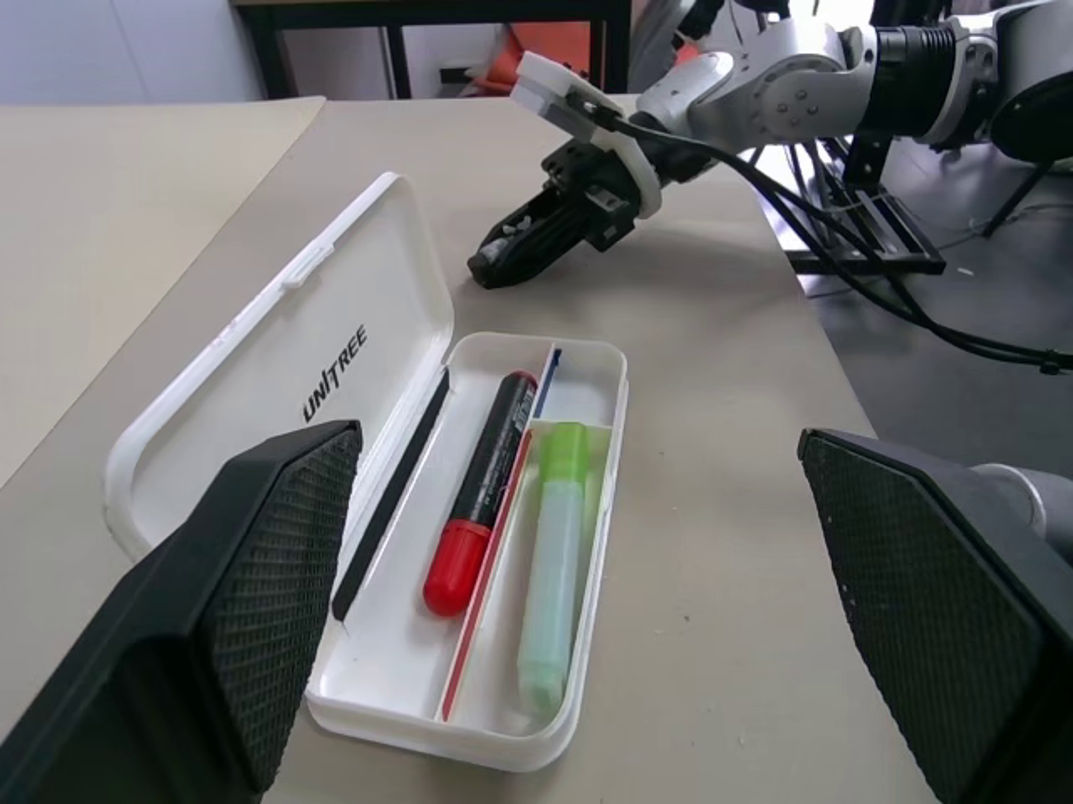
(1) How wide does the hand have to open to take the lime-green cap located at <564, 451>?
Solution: Approximately 0.7 in.
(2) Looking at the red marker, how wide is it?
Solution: Approximately 0.6 in.
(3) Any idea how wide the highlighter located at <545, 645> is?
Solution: Approximately 0.6 in.
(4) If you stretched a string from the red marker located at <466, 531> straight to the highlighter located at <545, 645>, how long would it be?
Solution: Approximately 2.1 in.
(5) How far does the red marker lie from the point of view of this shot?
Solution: Approximately 9.7 in.
